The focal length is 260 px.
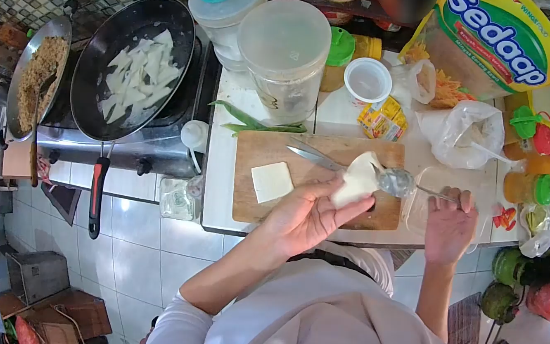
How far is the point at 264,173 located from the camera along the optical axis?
36.1 centimetres

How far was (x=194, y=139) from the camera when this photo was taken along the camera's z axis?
1.458 ft

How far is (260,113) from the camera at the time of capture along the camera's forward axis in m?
0.434

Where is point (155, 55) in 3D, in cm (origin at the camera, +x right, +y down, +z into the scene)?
(-27.8, -26.6, 49.2)

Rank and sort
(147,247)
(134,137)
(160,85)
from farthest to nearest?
1. (147,247)
2. (134,137)
3. (160,85)

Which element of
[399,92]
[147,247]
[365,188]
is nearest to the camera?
[365,188]

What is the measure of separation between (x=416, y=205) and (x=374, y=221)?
0.374 ft

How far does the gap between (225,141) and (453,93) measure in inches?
15.40

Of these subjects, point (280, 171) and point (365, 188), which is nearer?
point (365, 188)

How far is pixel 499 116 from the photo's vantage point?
0.283 m

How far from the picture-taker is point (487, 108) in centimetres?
28.5

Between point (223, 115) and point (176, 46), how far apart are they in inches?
9.29

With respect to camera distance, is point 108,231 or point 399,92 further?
point 108,231

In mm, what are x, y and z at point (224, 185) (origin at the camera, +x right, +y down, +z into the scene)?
(-88, 22, 433)

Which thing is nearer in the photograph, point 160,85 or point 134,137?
point 160,85

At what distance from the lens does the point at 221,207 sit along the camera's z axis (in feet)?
1.415

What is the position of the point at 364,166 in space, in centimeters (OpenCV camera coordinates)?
(8.9, -0.6, 24.2)

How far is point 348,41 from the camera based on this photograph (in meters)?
0.306

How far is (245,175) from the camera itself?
36.6cm

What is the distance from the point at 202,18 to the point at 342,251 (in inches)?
15.16

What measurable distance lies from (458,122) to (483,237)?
0.899 feet

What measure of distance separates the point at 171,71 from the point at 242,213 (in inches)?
13.92

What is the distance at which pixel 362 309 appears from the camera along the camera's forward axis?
0.673 ft
